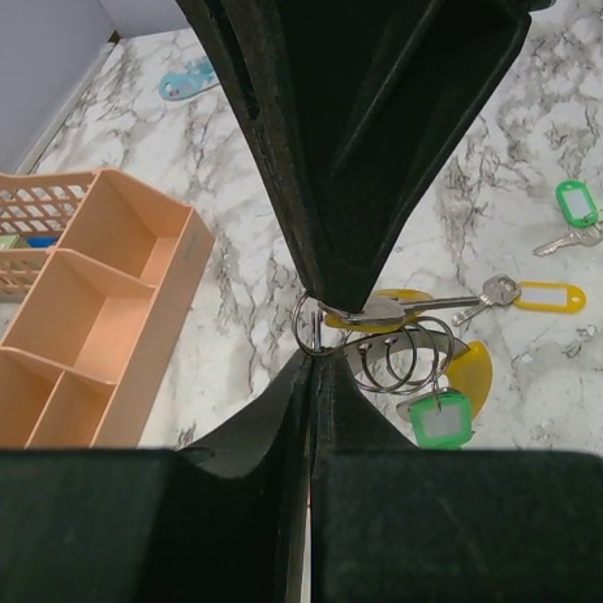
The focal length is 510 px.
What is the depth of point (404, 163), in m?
0.124
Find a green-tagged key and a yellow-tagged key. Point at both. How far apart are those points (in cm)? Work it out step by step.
Green-tagged key: pixel (576, 202), depth: about 38.5 cm
Yellow-tagged key: pixel (541, 296), depth: about 35.1 cm
Difference across the image: about 8.2 cm
Depth difference = 38.5 - 35.1 = 3.4 cm
Straight-line distance = sqrt(difference across the image^2 + depth difference^2) = sqrt(8.2^2 + 3.4^2) = 8.9 cm
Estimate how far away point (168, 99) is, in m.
0.614
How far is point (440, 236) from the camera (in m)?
0.403
